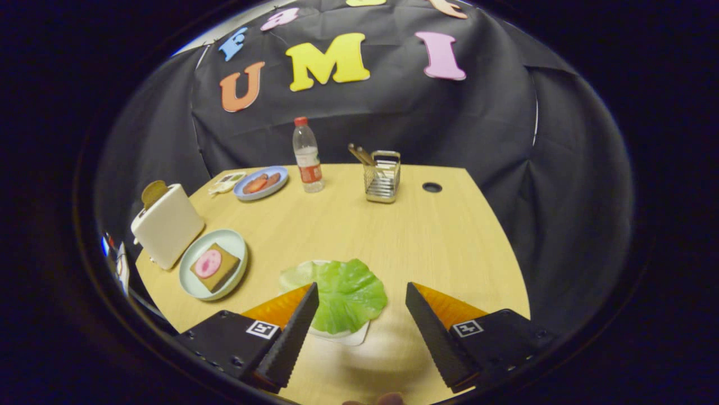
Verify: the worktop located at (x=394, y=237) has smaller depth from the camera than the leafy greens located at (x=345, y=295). no
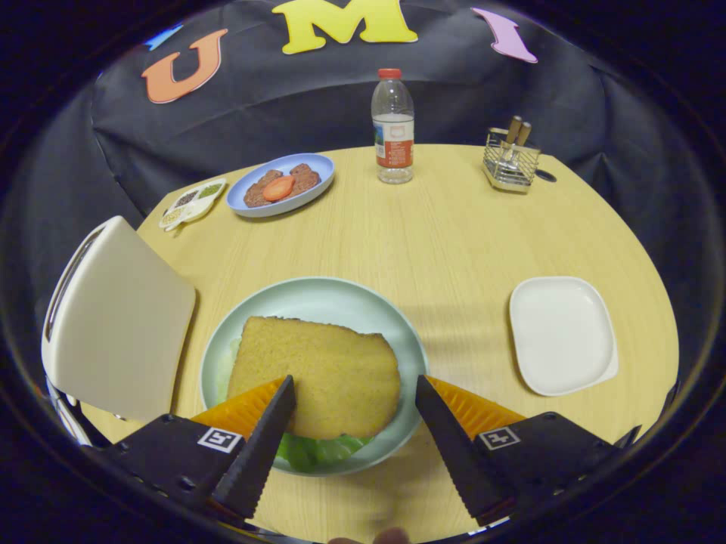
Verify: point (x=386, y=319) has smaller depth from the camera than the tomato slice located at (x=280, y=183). yes
